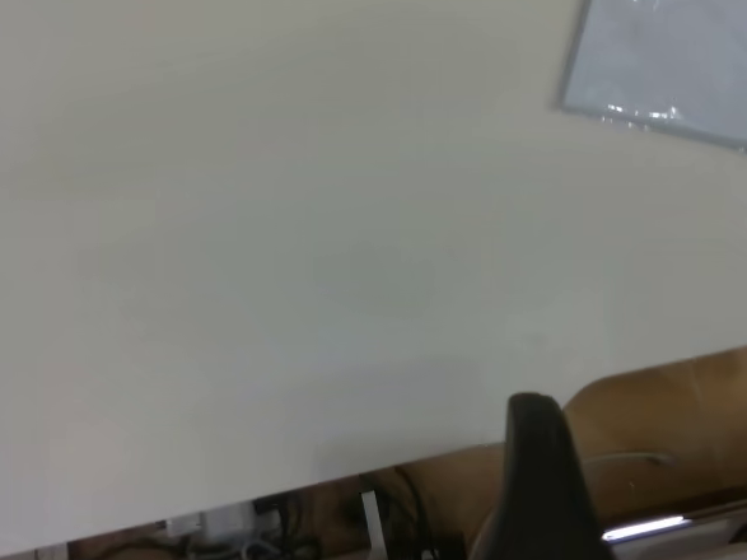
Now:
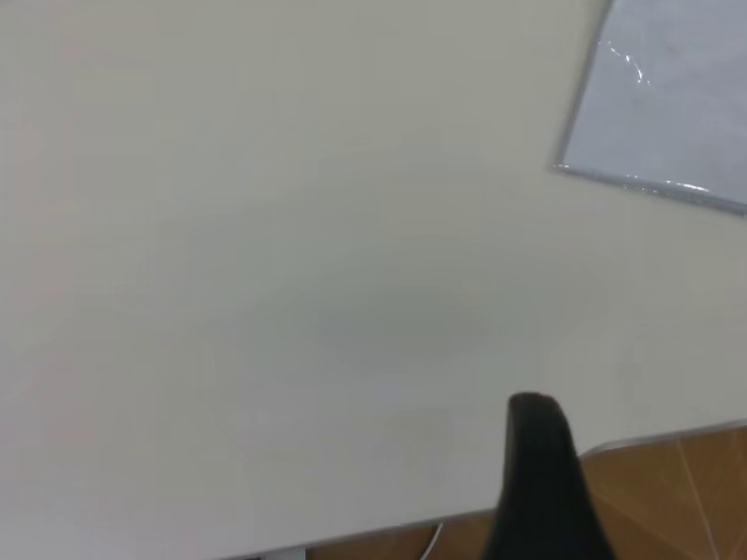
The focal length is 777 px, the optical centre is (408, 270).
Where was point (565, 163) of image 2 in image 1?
[567, 103]
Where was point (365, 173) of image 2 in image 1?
[370, 122]
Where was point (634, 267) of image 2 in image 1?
[634, 210]
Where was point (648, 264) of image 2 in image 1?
[647, 205]
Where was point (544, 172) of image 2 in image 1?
[546, 109]
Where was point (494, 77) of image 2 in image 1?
[493, 4]
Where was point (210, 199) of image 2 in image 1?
[220, 158]
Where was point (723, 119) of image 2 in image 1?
[725, 44]
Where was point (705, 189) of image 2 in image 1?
[704, 123]
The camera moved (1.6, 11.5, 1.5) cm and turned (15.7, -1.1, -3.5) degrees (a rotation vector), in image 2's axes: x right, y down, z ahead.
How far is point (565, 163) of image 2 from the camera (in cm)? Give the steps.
Same point in image 1: (567, 103)
Lens distortion: small
Corrected for the turn = (567, 103) rotated by (-15.7, 1.1, 3.5) degrees = (583, 328)
Parallax in y = 328 − 163 = 165 px
Pixels from centre = 328 − 270 = 58 px
Depth = (focal length × move down − pixels from centre × move ahead) / parallax = (777 × 11.5 − 58 × 1.5) / 165 = (8935.5 − 87) / 165 = 8848.5 / 165 = 53.6 cm
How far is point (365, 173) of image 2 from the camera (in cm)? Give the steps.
Same point in image 1: (370, 122)
Lens distortion: small
Corrected for the turn = (370, 122) rotated by (-15.7, 1.1, 3.5) degrees = (388, 335)
Parallax in y = 335 − 173 = 162 px
Pixels from centre = 335 − 270 = 65 px
Depth = (focal length × move down − pixels from centre × move ahead) / parallax = (777 × 11.5 − 65 × 1.5) / 162 = (8935.5 − 97.5) / 162 = 8838 / 162 = 54.6 cm
